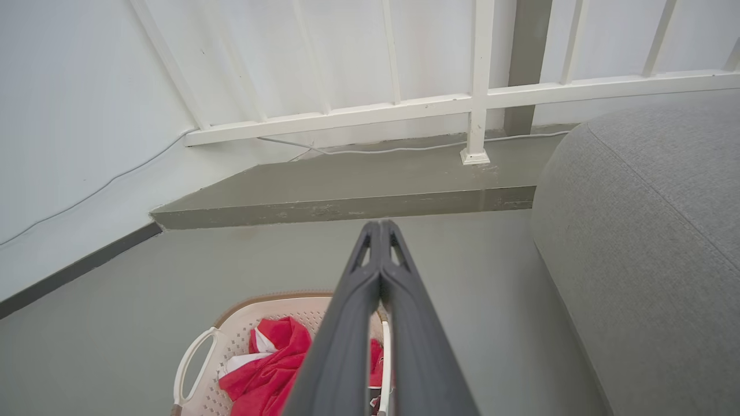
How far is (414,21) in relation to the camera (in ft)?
2.650

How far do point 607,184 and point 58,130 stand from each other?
43.77 inches

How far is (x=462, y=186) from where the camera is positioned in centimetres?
70.8

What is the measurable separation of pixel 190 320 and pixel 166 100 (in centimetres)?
59.6

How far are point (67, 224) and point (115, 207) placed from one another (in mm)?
123

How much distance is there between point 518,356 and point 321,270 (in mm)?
423

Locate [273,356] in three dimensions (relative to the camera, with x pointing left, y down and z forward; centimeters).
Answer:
(15.1, 23.9, 44.2)

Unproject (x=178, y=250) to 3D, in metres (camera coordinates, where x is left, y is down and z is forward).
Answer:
(0.555, 0.132, 0.816)

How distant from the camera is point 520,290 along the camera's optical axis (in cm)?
53.7

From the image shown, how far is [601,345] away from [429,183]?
0.497 m

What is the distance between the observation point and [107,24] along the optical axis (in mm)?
638

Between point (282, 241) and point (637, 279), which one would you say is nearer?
point (637, 279)

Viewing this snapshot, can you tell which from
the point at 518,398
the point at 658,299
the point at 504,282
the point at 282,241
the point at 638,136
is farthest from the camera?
the point at 282,241

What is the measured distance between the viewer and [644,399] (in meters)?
0.248

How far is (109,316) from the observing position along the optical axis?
0.667m

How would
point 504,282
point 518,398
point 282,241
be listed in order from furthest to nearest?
point 282,241, point 504,282, point 518,398

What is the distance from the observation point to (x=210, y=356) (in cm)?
41.6

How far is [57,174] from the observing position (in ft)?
2.287

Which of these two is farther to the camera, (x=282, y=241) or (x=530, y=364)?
(x=282, y=241)

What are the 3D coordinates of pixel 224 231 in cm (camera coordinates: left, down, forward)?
(43.4, 8.0, 84.8)

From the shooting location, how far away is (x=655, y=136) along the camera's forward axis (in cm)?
30.3

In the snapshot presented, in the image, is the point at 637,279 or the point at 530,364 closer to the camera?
the point at 637,279

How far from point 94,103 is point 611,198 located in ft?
3.495
